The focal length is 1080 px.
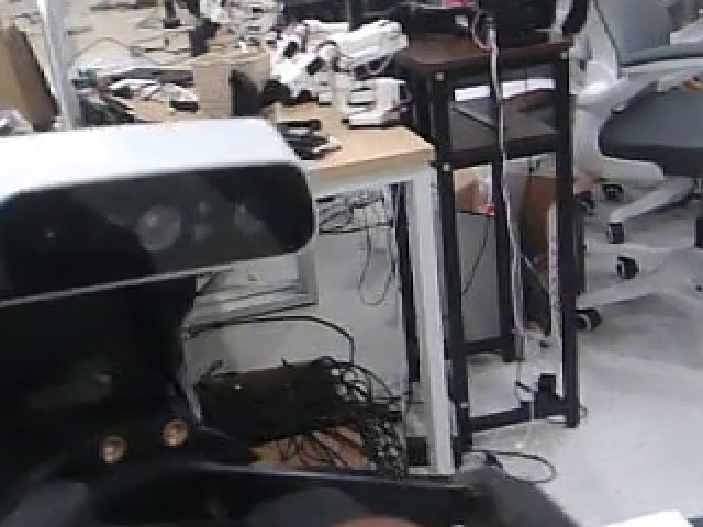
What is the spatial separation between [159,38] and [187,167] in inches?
116.03

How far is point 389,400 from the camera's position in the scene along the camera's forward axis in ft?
7.229

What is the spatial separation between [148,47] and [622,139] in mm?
1300

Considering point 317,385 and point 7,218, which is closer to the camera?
point 7,218

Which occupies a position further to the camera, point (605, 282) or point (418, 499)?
point (605, 282)

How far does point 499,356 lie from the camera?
8.310 ft

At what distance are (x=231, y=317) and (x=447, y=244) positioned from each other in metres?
0.942

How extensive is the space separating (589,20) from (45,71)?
3.740ft

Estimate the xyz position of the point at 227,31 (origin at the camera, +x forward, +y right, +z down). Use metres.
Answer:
(2.899, -0.336, -0.627)

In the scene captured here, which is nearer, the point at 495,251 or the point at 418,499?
the point at 418,499

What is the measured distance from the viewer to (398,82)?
6.470 ft

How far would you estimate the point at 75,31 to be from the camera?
11.063 feet

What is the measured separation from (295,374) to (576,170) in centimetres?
79.3

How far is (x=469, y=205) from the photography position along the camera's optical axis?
2.480m

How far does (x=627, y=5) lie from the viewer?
2388 millimetres

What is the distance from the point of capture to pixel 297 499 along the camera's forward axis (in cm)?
22.5

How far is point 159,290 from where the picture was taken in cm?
22.2

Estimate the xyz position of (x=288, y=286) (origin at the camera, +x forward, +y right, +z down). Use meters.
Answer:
(3.026, -0.176, 0.065)

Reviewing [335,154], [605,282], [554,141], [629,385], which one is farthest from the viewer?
[605,282]

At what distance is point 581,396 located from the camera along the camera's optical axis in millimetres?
2367

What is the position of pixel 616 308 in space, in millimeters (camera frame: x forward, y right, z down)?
(2745, 658, 112)

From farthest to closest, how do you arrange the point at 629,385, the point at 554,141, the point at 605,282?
the point at 605,282
the point at 629,385
the point at 554,141

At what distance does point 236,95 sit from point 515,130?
1.855 feet
